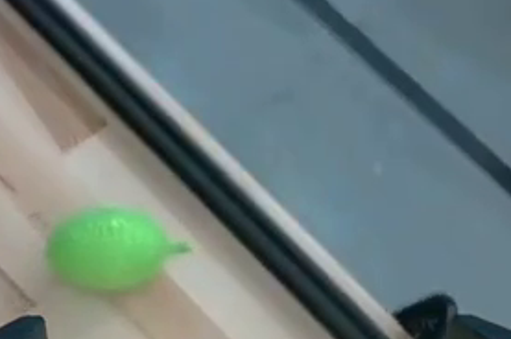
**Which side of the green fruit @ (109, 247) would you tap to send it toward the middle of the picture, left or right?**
Left.

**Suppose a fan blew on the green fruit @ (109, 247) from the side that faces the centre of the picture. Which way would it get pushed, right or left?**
Left.

